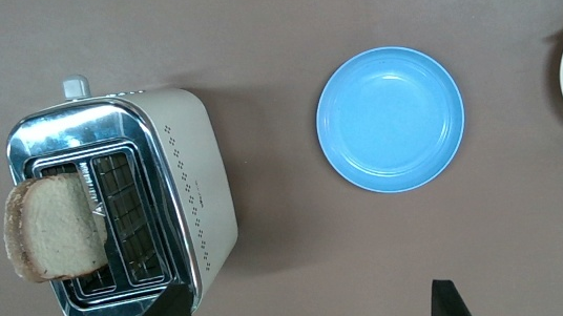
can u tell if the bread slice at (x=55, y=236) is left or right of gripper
left

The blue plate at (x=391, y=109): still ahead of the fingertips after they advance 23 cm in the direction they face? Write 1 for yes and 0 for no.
1

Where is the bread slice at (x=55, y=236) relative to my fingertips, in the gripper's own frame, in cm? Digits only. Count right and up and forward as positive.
-25.9, -5.2, +21.2

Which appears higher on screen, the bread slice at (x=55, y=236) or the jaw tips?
the bread slice at (x=55, y=236)

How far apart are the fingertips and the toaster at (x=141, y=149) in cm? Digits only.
29.8

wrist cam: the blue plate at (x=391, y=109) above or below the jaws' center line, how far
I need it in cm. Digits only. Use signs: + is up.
+6.3

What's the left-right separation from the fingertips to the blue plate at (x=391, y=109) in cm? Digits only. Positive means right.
+8.1

